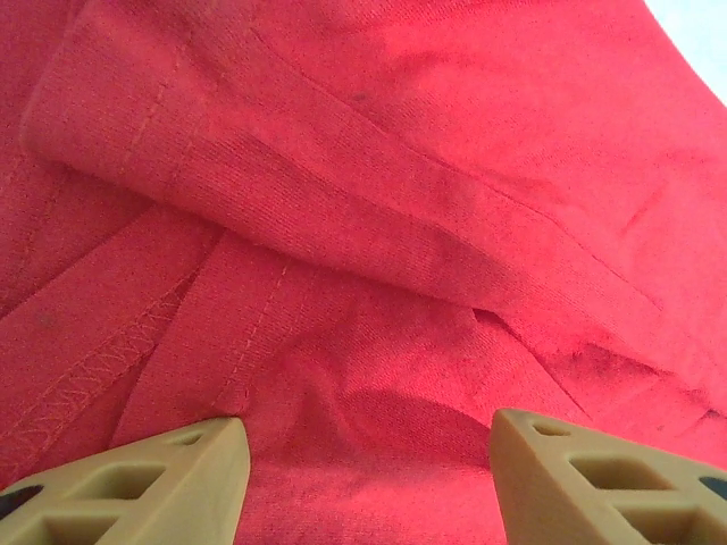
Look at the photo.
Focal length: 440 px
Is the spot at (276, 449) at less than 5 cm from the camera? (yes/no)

No

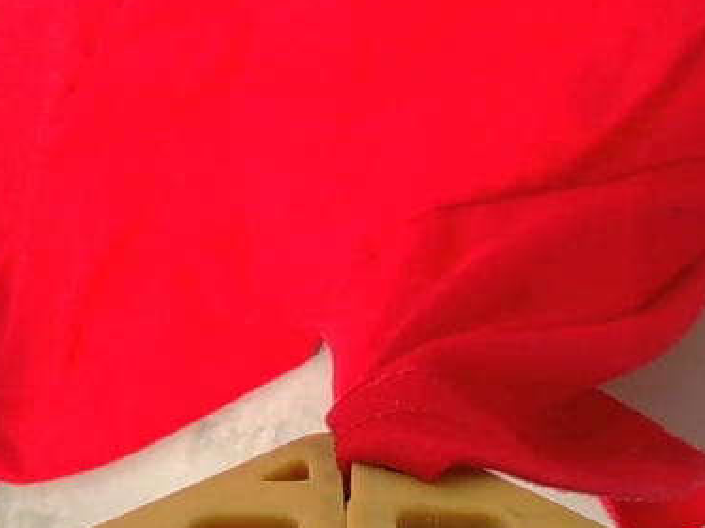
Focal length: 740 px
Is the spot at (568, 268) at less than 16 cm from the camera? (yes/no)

No

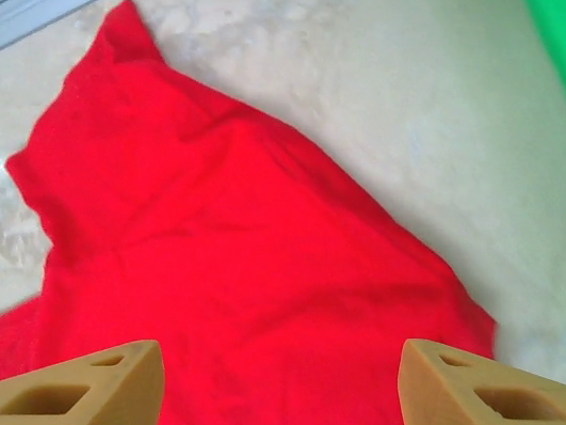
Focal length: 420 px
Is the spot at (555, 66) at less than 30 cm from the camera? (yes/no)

Yes

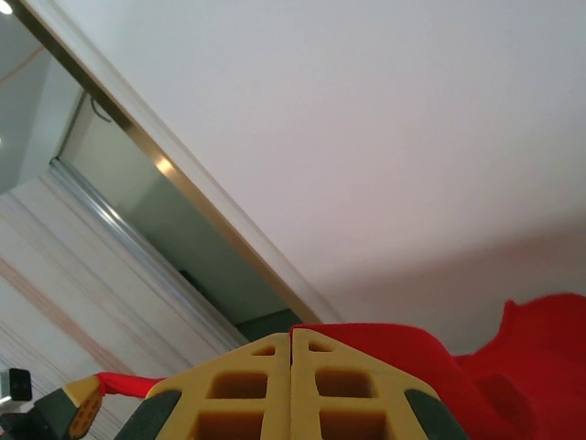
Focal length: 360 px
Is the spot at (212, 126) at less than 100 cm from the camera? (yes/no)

Yes

